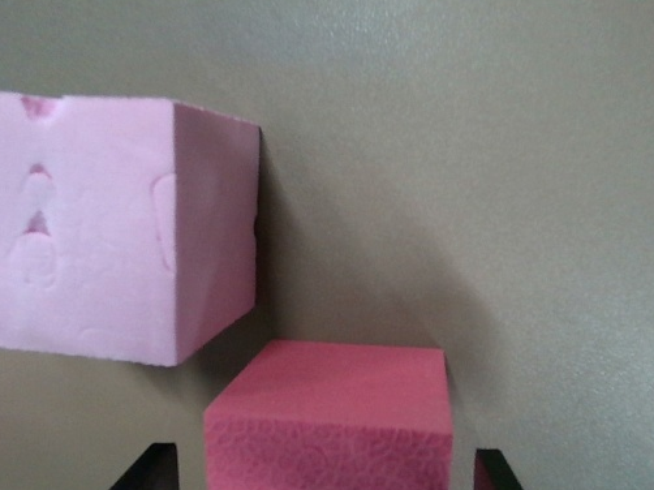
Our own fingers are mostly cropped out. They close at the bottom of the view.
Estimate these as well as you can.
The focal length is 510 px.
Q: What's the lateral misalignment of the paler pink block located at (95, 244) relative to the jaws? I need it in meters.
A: left by 0.051
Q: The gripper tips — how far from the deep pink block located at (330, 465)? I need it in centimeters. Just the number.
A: 4.9
